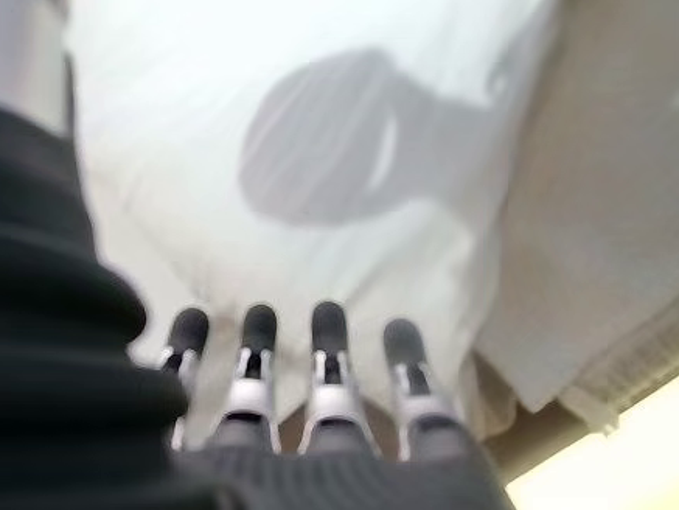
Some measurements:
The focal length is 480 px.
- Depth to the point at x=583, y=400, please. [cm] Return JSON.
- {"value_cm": 43.5}
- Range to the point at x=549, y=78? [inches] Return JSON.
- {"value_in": 16.3}
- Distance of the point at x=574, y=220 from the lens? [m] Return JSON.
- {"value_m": 0.418}
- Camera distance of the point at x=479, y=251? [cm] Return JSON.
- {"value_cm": 38.1}
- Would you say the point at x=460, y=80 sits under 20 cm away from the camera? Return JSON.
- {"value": false}
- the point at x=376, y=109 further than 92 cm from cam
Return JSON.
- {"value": false}
